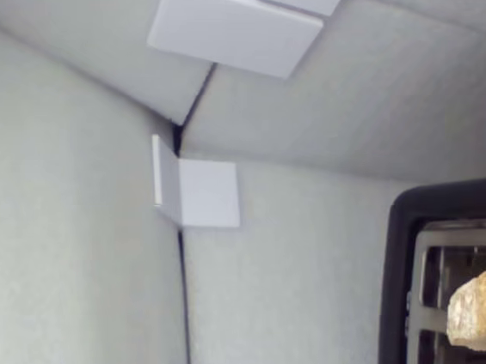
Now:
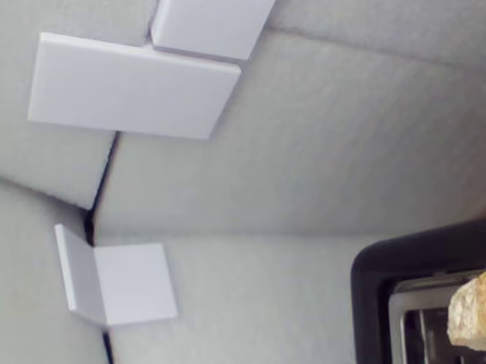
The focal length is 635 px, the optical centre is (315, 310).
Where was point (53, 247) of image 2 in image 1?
[149, 154]
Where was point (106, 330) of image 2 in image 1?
[181, 229]
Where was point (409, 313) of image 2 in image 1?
[431, 249]
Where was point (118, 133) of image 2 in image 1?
[214, 64]
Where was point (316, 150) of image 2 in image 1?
[378, 98]
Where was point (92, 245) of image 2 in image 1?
[178, 156]
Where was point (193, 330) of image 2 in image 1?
[252, 240]
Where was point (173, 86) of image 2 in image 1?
[266, 30]
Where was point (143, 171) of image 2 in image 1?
[230, 97]
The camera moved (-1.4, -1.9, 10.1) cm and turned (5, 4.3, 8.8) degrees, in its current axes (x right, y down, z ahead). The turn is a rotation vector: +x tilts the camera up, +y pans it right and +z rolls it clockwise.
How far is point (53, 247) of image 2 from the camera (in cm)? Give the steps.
In image 1: (149, 154)
Lens distortion: small
With the camera's turn undone = (149, 154) rotated by (-5, -4.3, -8.8) degrees = (82, 239)
Parallax in x = 82 - 53 = 29 px
Pixels from centre = 82 - 315 = -233 px
Depth = (focal length × move right - pixels from centre × move ahead) / parallax = (635 × (-1.4) - (-233) × 10.1) / 29 = (-889 - (-2353.3)) / 29 = 1464.3 / 29 = 50.5 cm
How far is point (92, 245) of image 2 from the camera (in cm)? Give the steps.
In image 1: (178, 156)
Lens distortion: small
With the camera's turn undone = (178, 156) rotated by (-5, -4.3, -8.8) degrees = (112, 237)
Parallax in x = 112 - 92 = 20 px
Pixels from centre = 112 - 315 = -203 px
Depth = (focal length × move right - pixels from centre × move ahead) / parallax = (635 × (-1.4) - (-203) × 10.1) / 20 = (-889 - (-2050.3)) / 20 = 1161.3 / 20 = 58.1 cm
